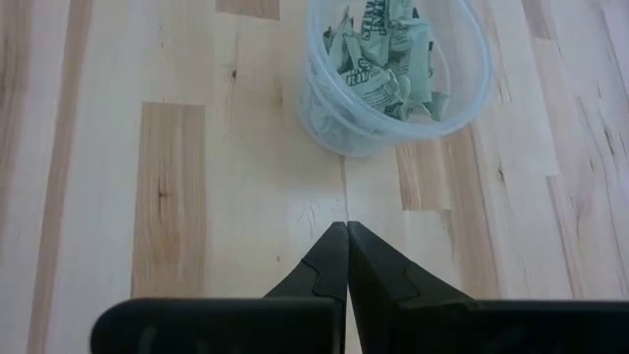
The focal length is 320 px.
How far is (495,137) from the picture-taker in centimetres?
28.2

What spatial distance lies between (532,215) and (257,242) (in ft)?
0.773

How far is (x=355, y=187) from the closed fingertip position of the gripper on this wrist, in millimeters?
123

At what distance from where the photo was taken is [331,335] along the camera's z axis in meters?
0.037

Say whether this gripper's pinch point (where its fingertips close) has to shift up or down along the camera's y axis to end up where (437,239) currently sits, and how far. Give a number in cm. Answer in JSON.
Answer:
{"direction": "down", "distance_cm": 2.7}

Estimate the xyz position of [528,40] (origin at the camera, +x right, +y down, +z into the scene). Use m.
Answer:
(0.218, -0.143, 0.325)

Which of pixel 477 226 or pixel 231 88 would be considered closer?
pixel 231 88

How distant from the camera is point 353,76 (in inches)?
6.19

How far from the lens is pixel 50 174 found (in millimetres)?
176

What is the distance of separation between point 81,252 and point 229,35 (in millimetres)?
165

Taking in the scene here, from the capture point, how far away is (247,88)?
0.222 m

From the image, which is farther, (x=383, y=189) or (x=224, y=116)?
(x=383, y=189)

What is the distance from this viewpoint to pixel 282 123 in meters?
0.224

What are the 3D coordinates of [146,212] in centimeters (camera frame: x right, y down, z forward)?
(-9.9, 1.9, 18.6)

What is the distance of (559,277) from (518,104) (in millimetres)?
158

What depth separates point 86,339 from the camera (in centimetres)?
16.5

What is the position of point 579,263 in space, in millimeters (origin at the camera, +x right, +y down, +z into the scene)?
(232, 73, 279)

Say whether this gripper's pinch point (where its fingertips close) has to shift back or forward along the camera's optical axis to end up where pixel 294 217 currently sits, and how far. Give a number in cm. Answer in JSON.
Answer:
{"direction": "forward", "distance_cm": 10.3}

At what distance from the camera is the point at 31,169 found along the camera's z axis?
174mm

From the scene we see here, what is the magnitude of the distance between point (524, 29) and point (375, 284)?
373mm

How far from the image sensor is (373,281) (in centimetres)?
7.1

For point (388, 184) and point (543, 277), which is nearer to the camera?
point (388, 184)

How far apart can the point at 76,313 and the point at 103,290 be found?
0.016 m

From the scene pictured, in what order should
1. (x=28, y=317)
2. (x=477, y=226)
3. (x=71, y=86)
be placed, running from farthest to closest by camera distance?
(x=477, y=226) → (x=71, y=86) → (x=28, y=317)

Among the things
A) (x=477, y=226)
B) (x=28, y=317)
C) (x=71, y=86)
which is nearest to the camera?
(x=28, y=317)

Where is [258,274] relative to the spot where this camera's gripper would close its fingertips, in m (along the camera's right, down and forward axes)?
(-0.046, 0.040, 0.088)

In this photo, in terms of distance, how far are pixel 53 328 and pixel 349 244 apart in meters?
0.171
